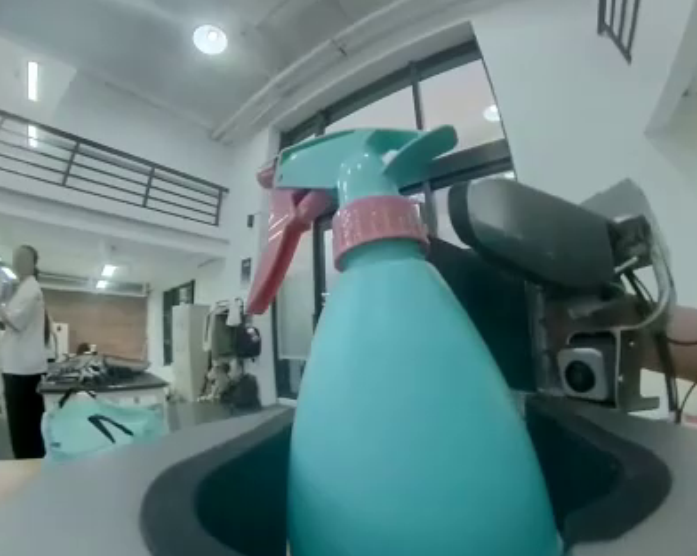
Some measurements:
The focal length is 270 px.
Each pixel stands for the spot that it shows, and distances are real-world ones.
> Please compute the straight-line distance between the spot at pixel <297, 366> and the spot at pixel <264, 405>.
66 centimetres.
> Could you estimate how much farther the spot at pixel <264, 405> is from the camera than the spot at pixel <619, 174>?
227 centimetres.
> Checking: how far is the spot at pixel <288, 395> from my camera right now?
282 centimetres.
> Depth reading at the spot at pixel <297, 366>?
281 centimetres.
